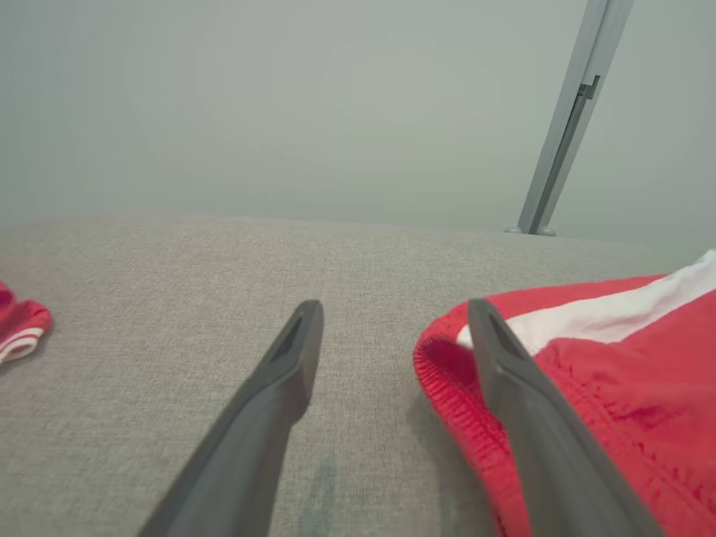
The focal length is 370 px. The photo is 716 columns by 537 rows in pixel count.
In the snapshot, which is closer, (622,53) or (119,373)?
(119,373)

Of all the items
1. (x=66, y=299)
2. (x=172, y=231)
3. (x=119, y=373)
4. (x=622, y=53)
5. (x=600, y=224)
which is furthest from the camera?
(x=600, y=224)

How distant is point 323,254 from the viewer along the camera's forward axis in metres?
0.302

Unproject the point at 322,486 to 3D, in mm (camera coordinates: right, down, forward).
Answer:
(-14, 85, 141)

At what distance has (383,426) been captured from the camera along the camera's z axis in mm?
163

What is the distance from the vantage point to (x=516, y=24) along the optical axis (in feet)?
1.630

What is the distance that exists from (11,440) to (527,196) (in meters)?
0.690

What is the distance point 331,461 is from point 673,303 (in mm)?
263

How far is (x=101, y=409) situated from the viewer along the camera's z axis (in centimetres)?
17.2

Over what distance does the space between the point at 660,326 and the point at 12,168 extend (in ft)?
2.898

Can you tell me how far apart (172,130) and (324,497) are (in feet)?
1.993

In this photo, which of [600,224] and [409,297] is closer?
[409,297]

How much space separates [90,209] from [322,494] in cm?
70.9

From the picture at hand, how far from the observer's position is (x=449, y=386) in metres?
0.151

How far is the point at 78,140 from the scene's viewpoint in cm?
60.8

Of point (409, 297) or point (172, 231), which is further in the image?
point (172, 231)

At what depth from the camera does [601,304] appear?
0.695 ft

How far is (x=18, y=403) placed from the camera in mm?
175

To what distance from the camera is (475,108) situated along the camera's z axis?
1.837 ft

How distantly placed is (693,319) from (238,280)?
0.322 m

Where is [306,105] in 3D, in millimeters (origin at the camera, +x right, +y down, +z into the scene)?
(-75, -244, 570)

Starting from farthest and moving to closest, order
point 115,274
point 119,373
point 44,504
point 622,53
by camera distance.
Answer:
point 622,53 → point 115,274 → point 119,373 → point 44,504

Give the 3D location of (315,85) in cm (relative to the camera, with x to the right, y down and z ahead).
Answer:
(-5.9, -26.7, 55.3)
